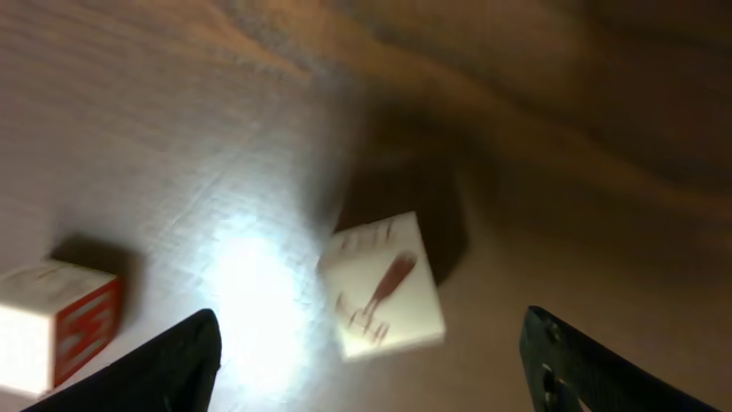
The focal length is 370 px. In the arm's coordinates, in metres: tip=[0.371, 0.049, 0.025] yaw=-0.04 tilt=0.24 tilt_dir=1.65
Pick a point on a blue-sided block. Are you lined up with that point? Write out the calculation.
Blue-sided block: pixel (381, 296)
Spot straight below the gripper: (363, 323)
Gap right in the image: about 0.005 m
Gap up in the image: about 0.008 m
Image right, in the arm's axes = (cos(yaw), sin(yaw)) = (cos(-0.04), sin(-0.04)) = (0.999, -0.040)
Image up, in the arm's axes = (-sin(yaw), cos(yaw)) = (0.040, 0.999)
Move = gap right * image right + gap up * image up = 0.005 * (0.999, -0.040) + 0.008 * (0.040, 0.999) = (0.005, 0.008) m
Target = tip + move = (0.371, 0.049) + (0.005, 0.008) = (0.376, 0.057) m
Distance to move = sqrt(0.005^2 + 0.008^2) = 0.009 m
Lined up (within 0.02 m)? 0.009 < 0.02, so yes
